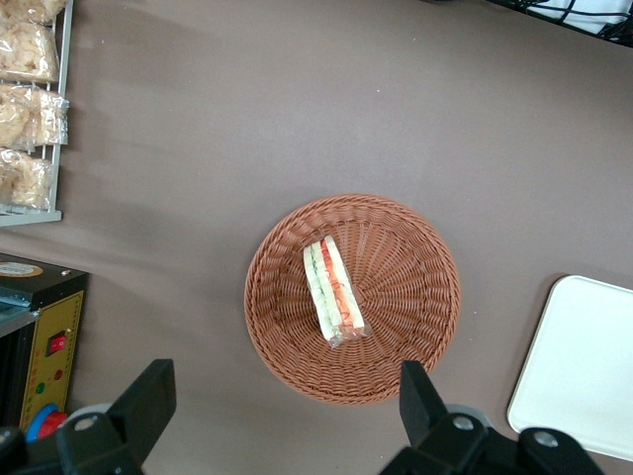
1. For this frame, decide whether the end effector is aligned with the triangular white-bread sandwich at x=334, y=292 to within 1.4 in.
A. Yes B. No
B. No
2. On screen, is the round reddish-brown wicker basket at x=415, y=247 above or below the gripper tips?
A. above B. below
A. above
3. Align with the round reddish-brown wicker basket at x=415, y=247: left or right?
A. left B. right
B. right
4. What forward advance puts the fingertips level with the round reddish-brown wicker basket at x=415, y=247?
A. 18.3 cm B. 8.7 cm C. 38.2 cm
C. 38.2 cm
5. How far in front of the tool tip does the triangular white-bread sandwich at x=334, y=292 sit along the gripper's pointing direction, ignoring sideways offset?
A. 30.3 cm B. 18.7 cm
A. 30.3 cm
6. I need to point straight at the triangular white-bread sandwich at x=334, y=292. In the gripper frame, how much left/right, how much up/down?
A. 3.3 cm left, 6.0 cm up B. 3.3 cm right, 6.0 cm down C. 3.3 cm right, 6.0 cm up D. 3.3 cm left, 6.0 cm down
B. 3.3 cm right, 6.0 cm down
